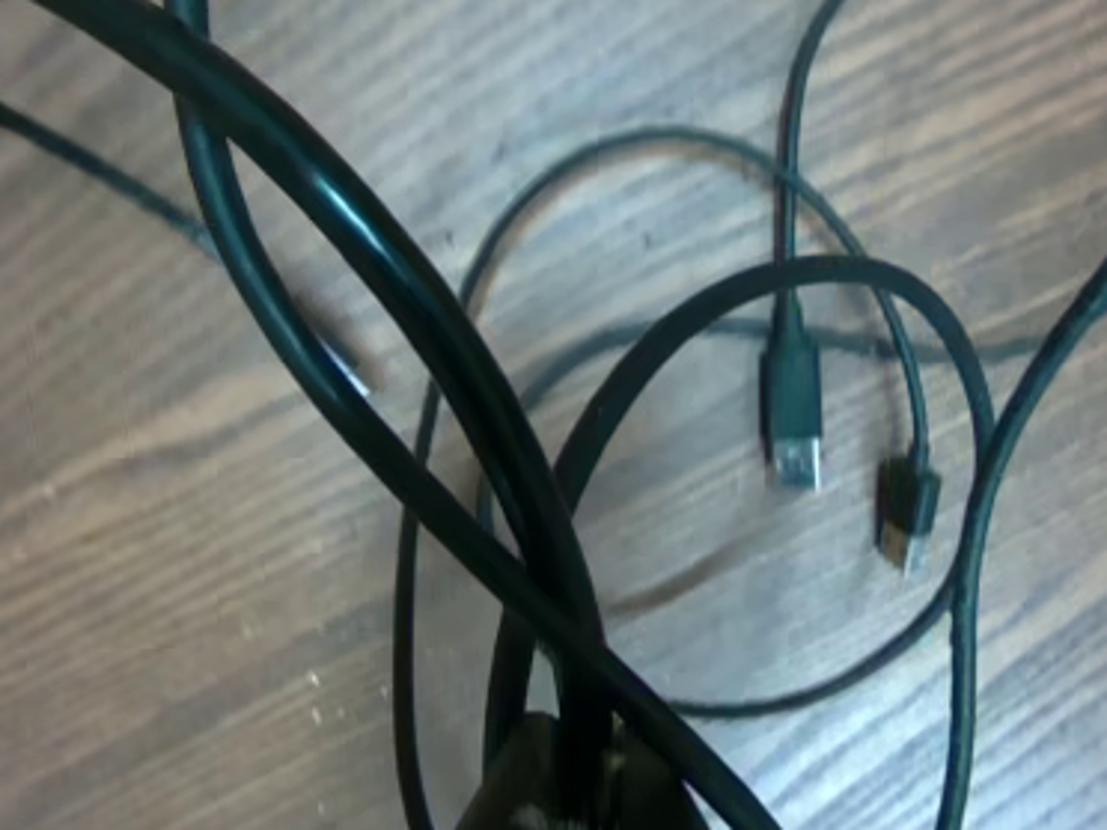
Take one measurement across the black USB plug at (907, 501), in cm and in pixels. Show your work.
True size ≈ 3.1 cm
Edges: (902, 569), (911, 456)
Size in the image = √((911 - 902)² + (569 - 456)²) = 113 px
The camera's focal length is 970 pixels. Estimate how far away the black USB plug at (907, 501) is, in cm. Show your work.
Distance from the camera = focal length · true size / size in the image = 970 · 3.1 / 113 = 26.6 cm
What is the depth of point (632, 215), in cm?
25.9
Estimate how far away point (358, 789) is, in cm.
27.3
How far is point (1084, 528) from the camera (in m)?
0.27
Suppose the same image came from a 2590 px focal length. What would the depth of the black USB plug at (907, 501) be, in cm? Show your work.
Distance from the camera = focal length · true size / size in the image = 2590 · 3.1 / 113 = 71.1 cm
